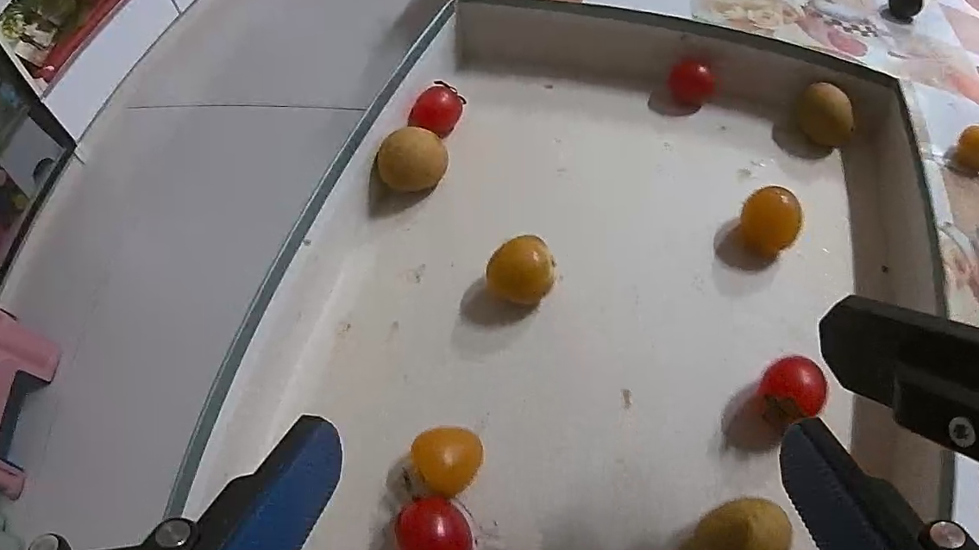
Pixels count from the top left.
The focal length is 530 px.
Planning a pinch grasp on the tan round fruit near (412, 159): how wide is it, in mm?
~27 mm.
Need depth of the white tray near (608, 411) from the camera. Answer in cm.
~15.7 cm.
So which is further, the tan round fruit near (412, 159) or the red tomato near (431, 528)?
The tan round fruit.
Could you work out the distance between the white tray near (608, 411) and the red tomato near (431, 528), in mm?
~63 mm.
